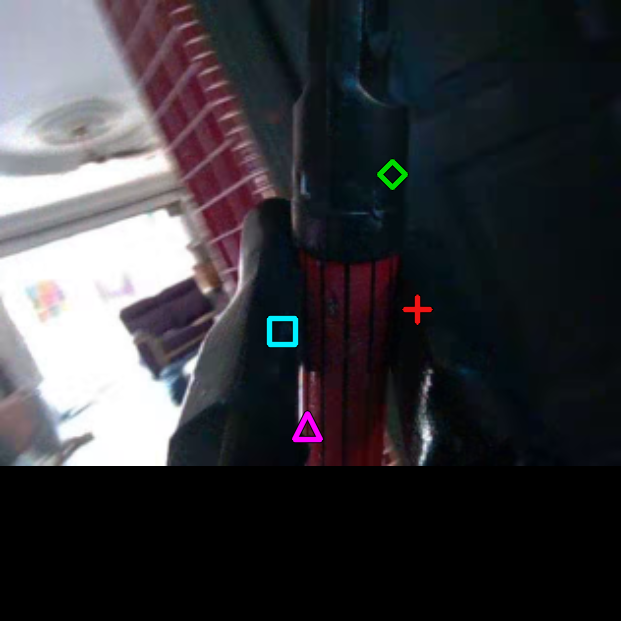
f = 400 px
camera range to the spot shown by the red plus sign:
77 millimeters
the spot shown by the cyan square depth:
65 millimeters
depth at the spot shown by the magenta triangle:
89 millimeters
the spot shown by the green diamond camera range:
69 millimeters
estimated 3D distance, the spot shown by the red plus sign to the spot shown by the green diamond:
27 millimeters
